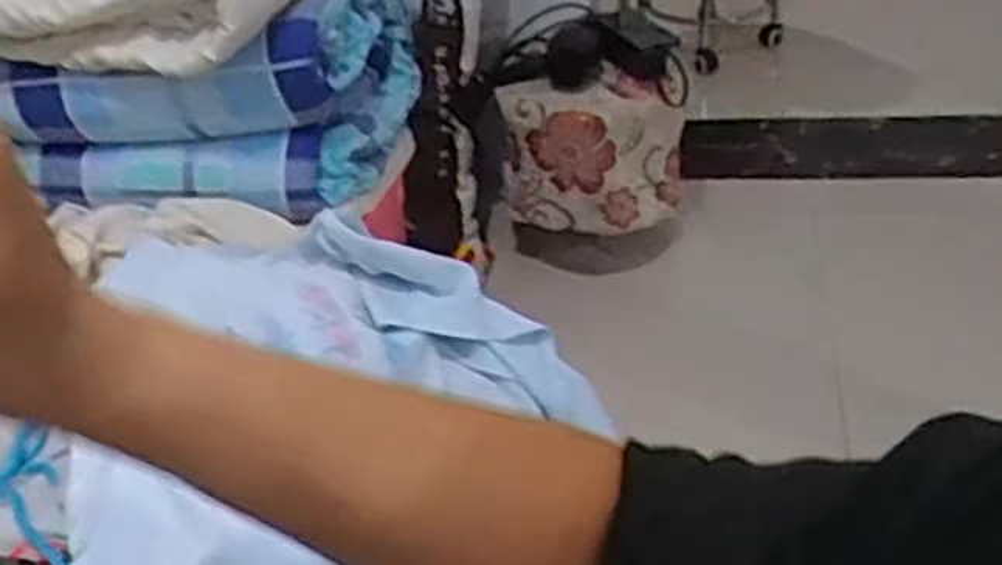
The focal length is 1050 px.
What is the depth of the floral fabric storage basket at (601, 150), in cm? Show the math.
Edges: (503, 114), (684, 114)
Real size ≈ 31.0 cm
Size in the image = 684 − 503 = 181 px
Distance from the camera = focal length × real size / size in the image = 1050 × 31.0 / 181 = 179.8 cm
